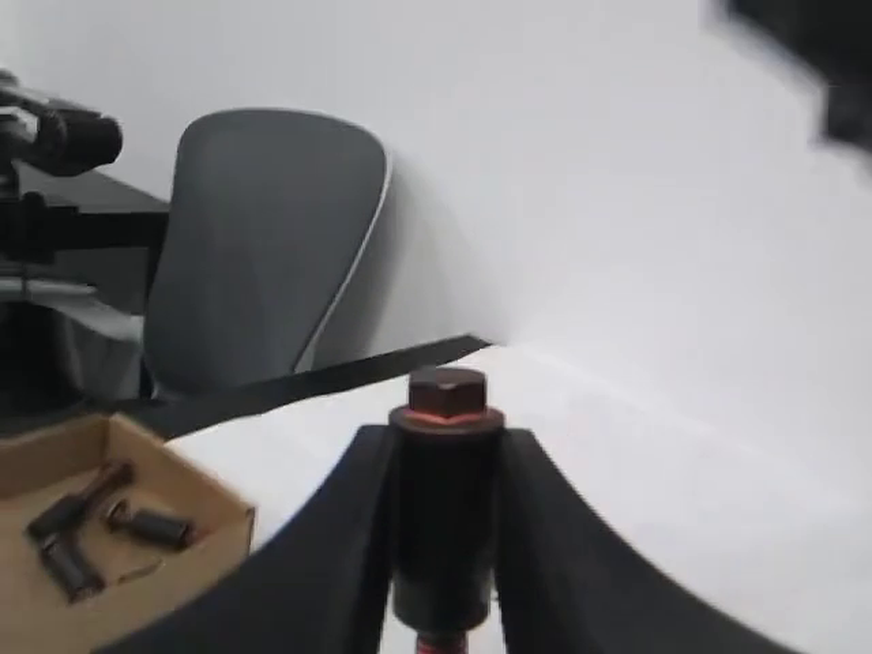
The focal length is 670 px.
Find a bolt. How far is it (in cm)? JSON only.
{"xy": [446, 395], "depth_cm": 11.1}
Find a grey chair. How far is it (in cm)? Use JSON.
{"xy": [266, 245], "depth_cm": 100.2}
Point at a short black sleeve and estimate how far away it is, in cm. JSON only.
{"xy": [439, 547], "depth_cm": 10.7}
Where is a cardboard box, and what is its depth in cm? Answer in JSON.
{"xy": [225, 523], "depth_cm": 42.1}
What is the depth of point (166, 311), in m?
1.131
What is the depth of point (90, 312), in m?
1.198
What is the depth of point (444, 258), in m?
0.943
